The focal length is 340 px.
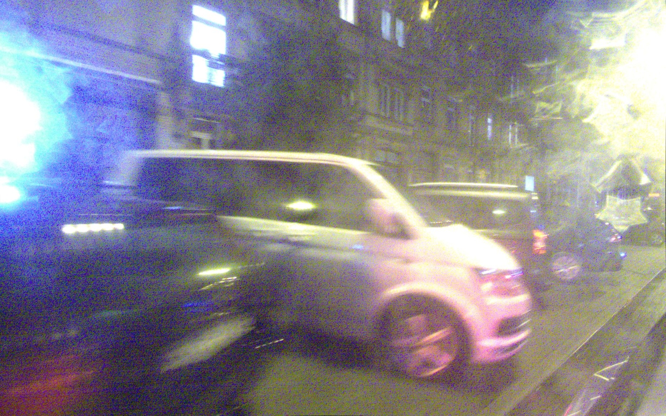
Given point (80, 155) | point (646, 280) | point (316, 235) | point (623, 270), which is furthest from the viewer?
point (80, 155)

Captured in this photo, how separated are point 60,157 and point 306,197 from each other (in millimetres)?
8537

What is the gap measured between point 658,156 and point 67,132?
41.3 metres

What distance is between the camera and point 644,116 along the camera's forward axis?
84.8 feet

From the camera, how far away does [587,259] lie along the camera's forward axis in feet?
21.8

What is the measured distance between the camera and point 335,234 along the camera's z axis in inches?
124

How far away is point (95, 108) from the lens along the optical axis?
9512 mm

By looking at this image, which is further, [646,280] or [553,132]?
[553,132]

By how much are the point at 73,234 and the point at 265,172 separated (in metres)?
2.22

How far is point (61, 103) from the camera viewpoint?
877 cm

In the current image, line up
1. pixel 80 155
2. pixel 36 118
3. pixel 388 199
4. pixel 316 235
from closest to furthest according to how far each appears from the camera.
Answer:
pixel 388 199 < pixel 316 235 < pixel 36 118 < pixel 80 155

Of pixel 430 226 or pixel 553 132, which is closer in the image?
pixel 430 226

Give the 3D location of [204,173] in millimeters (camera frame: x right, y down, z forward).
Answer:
(-1337, -312, 3699)

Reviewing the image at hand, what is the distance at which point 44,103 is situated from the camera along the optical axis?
8.55 m

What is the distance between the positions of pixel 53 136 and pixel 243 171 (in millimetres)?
8046

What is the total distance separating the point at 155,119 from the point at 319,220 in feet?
29.8

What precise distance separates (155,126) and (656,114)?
3236 cm

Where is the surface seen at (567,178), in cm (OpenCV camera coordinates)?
(2462, -255, 3543)

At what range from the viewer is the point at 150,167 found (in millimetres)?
4018

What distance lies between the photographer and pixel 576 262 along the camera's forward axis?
6.55 meters

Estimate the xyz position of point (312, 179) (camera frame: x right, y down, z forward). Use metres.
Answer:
(-0.17, -0.24, 3.49)

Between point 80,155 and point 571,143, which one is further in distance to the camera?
point 571,143

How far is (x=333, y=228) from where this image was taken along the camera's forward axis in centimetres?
315
